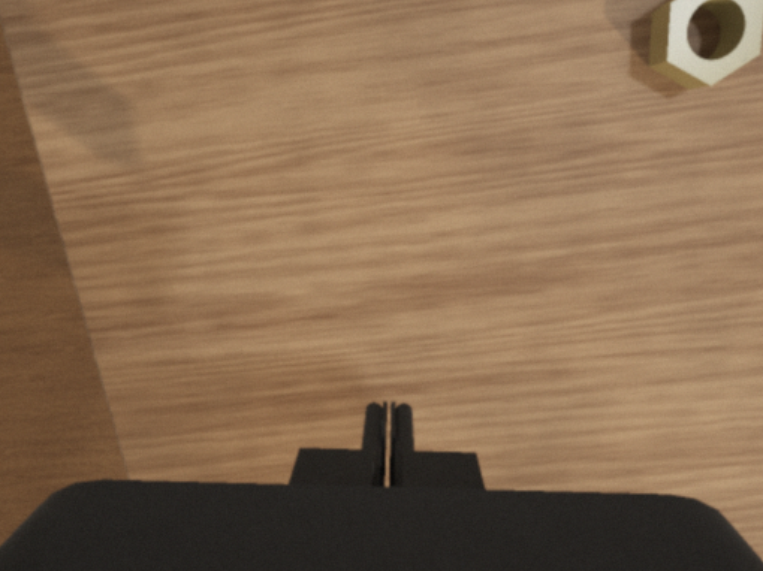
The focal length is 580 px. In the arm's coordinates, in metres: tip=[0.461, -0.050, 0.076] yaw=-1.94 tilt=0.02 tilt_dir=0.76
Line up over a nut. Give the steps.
Nut: pixel (732, 18)
Spot straight below the gripper: (394, 341)
Error right in the image ~ 0.093 m
Error up in the image ~ 0.105 m
Image right, in the arm's axes = (cos(yaw), sin(yaw)) = (cos(-1.94), sin(-1.94)) = (-0.361, -0.933)
Image up, in the arm's axes = (-sin(yaw), cos(yaw)) = (0.933, -0.361)
Move = error right * image right + error up * image up = 0.093 * (-0.361, -0.933) + 0.105 * (0.933, -0.361) = (0.064, -0.125) m
Goal = tip + move = (0.461, -0.050) + (0.064, -0.125) = (0.525, -0.175) m
Length of the move = sqrt(0.064**2 + (-0.125)**2) = 0.140 m
Lined up before the move (within 0.02 m)? 0.140 >= 0.02, so no
